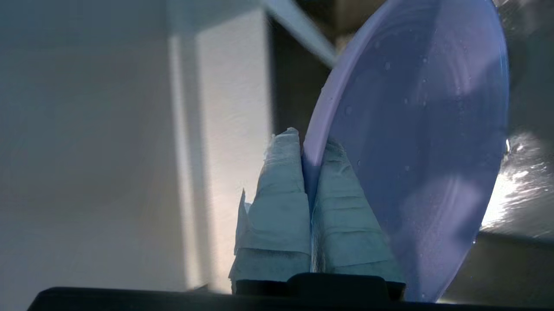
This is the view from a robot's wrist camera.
The spot at pixel column 289, row 53 is how far from the camera? 17.4 in
I need the actual distance from the spot at pixel column 289, row 53 to the spot at pixel column 195, row 263, not the on-screen one. 15.2 in
Range to the spot at pixel column 175, row 36? 18.4 in
Where along the depth axis is the spot at pixel column 143, row 124, counting from the camera? 16.4 in
Find the real distance, not the image one, between the spot at pixel column 169, row 17 and the spot at pixel column 175, row 36. 1.3 in
Based on this photo, what's the distance between the spot at pixel column 164, row 164 and the spot at pixel column 192, row 189? 2.6 in
Find the distance between the spot at pixel column 195, row 263 and the camera. 18.8 in
Depth of the spot at pixel column 169, row 17 from the viewer? 18.3 in
